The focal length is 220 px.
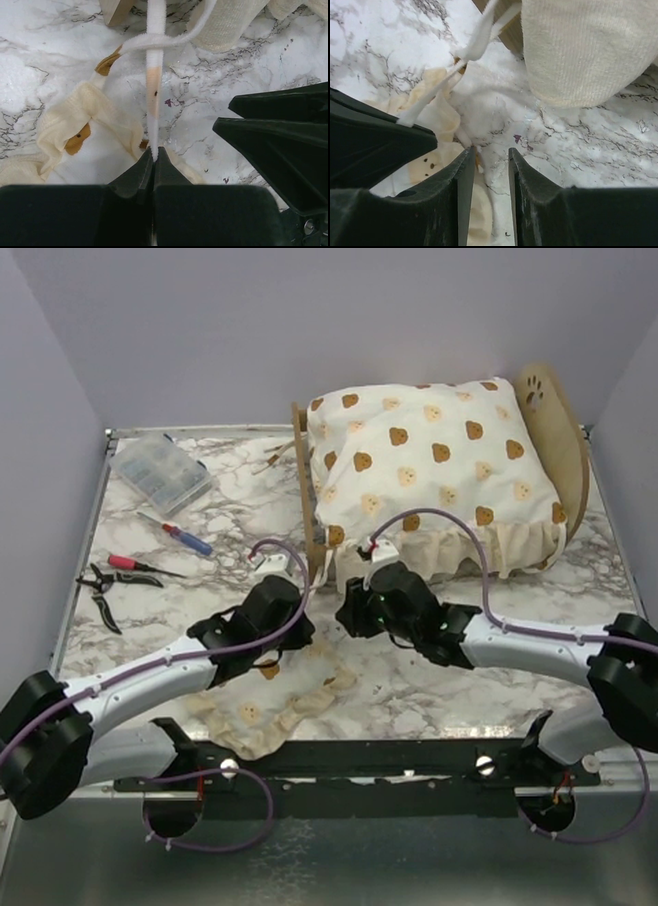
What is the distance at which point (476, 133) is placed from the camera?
0.24 meters

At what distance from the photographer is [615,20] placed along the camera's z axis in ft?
0.33

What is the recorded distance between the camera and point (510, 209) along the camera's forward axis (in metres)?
0.22

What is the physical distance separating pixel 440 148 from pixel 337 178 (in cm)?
8.6

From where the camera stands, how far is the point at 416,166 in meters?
0.20

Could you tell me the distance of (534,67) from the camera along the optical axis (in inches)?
5.37

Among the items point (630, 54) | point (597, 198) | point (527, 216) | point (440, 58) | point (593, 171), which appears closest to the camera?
point (597, 198)

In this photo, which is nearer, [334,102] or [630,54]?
[630,54]

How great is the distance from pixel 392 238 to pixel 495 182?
0.19m

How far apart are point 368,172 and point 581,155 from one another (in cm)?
17.9

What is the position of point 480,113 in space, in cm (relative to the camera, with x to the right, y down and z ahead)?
(-1.5, -1.1, 24.3)

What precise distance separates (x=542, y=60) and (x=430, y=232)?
0.359 feet

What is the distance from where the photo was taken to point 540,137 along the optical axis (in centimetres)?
21.7

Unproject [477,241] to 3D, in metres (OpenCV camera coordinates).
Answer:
(-0.017, 0.121, 0.216)

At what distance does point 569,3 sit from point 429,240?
11.4 centimetres

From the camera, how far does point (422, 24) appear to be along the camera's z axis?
0.28 m

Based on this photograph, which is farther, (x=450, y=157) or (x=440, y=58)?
(x=440, y=58)

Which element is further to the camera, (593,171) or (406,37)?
(406,37)

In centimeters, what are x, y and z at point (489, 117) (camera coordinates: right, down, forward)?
(-0.5, -0.7, 23.9)

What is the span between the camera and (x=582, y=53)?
11.9 centimetres

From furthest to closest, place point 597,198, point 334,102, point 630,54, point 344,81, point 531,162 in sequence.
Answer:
point 344,81 → point 531,162 → point 334,102 → point 630,54 → point 597,198

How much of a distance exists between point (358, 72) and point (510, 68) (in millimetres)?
232

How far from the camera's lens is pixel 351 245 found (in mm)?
36
